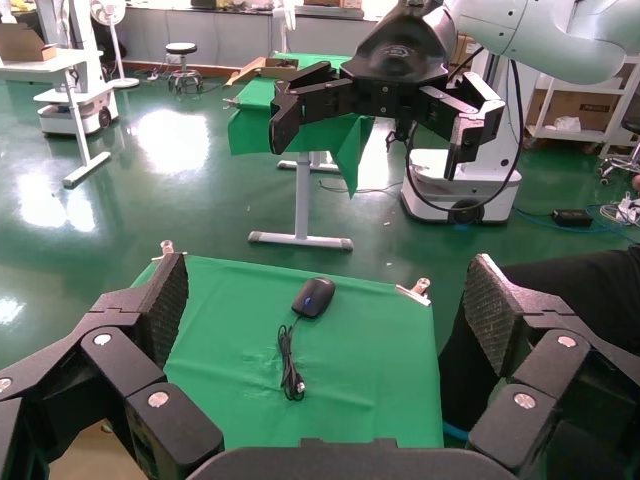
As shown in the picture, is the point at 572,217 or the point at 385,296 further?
the point at 572,217

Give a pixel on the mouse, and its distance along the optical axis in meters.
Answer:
[314,296], 0.802 meters

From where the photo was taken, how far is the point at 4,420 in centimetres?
7.9

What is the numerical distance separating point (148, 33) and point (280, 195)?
126.60 inches

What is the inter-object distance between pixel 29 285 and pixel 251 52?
3.61 meters

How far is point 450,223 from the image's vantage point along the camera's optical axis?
2365mm

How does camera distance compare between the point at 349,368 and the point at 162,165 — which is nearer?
the point at 349,368

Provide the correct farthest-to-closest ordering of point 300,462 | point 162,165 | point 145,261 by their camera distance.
point 162,165 → point 145,261 → point 300,462

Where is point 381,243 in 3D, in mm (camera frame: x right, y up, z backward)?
(300, -18, -2167)

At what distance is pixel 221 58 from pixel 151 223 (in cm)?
308.8

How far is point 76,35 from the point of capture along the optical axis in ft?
9.65

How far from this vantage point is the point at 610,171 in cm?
306.9

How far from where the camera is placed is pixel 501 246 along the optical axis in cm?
221.3

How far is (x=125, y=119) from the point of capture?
3.42m

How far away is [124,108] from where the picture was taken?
11.899 feet

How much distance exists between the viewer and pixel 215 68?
4674 millimetres

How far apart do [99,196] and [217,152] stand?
87.3cm

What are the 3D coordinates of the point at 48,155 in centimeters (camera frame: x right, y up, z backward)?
(-179.0, 55.8, -277.5)
